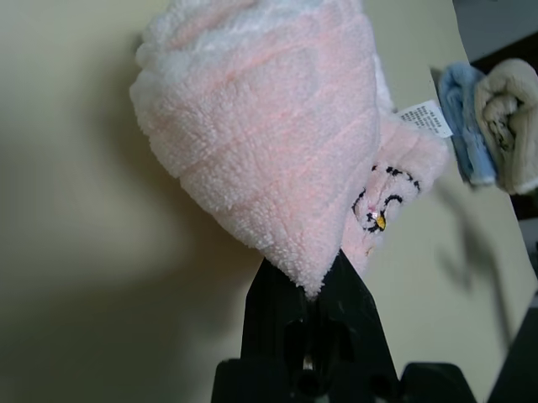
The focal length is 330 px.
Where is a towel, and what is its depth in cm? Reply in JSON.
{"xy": [507, 94], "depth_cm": 38.7}
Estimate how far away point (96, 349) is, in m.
0.101
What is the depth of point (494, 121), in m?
0.396
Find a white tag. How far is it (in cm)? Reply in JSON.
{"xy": [423, 117], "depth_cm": 37.0}
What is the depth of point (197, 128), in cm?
7.4
